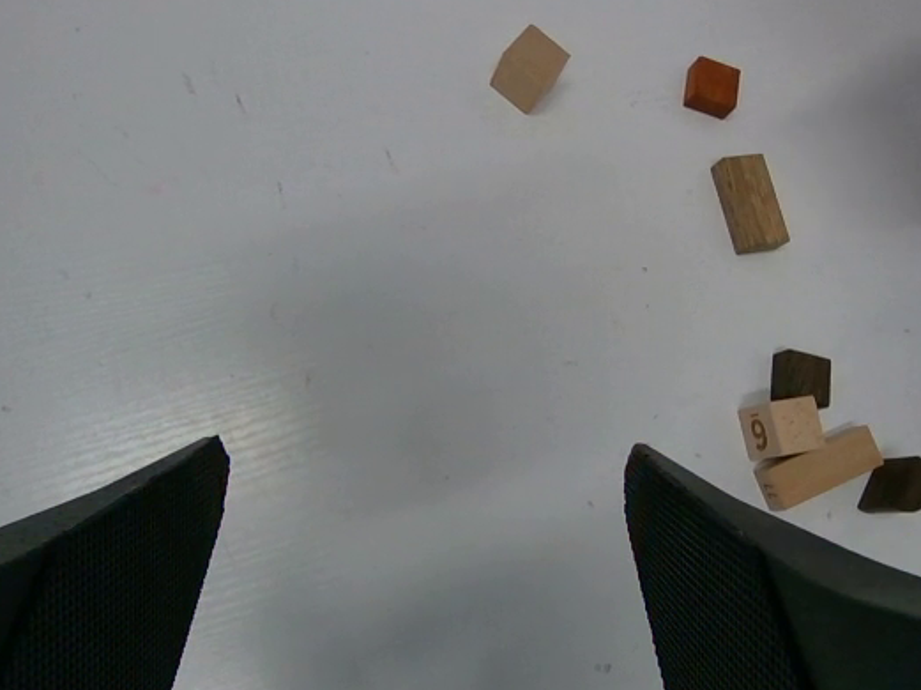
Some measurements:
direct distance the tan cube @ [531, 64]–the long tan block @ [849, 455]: 11 in
